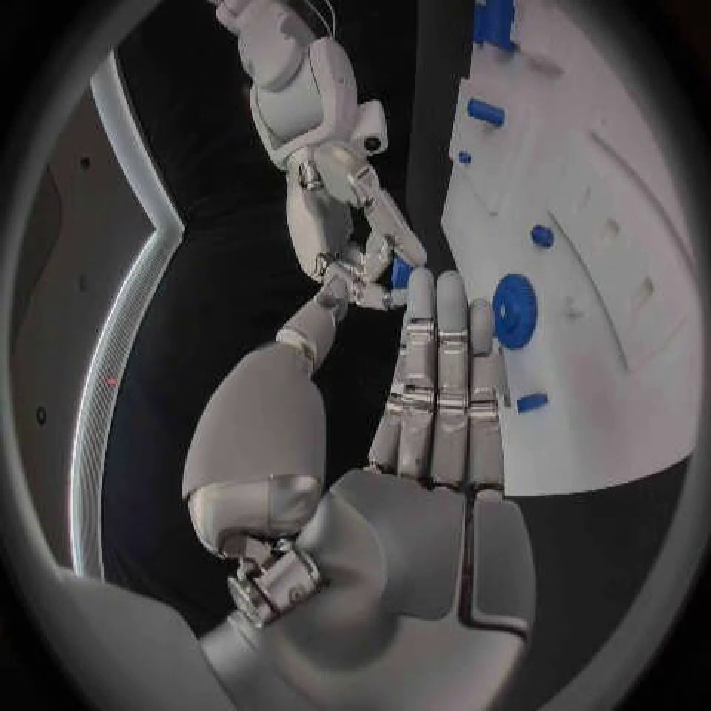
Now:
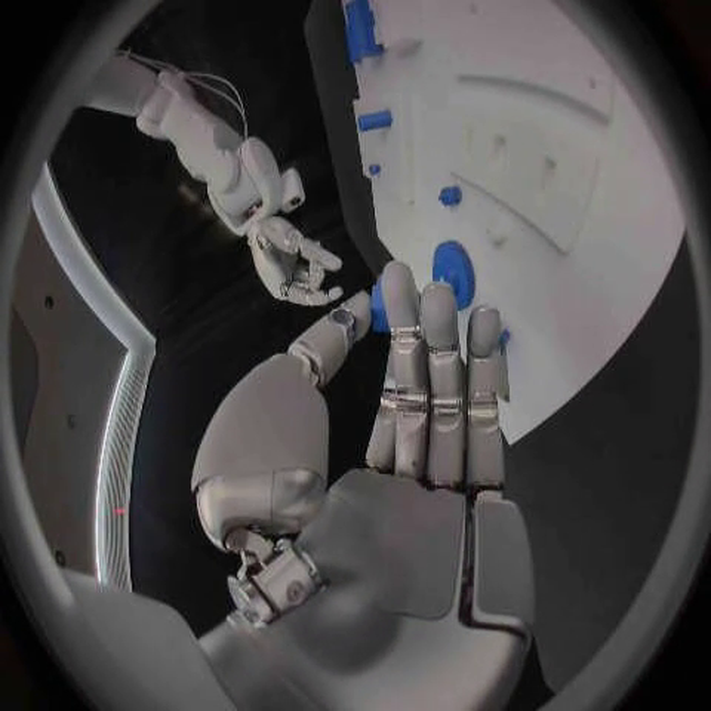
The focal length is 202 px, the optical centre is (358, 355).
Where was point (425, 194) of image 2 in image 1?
[515, 217]
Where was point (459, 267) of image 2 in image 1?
[525, 308]
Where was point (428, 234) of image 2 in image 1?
[502, 257]
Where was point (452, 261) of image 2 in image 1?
[519, 297]
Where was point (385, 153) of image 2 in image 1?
[482, 148]
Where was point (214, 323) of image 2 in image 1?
[246, 232]
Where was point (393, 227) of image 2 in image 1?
[462, 225]
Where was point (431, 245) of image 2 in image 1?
[502, 268]
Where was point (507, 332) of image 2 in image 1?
[545, 397]
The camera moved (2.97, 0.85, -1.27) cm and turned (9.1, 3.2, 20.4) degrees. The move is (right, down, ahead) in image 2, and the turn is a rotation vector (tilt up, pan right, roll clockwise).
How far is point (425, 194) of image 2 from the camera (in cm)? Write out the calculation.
Match in image 1: (515, 217)
Lens distortion: too large to triangulate
Depth by eye ≈ 19.2 cm
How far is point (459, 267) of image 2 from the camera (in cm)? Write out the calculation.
Match in image 1: (525, 308)
Lens distortion: too large to triangulate
Depth by eye ≈ 17.3 cm
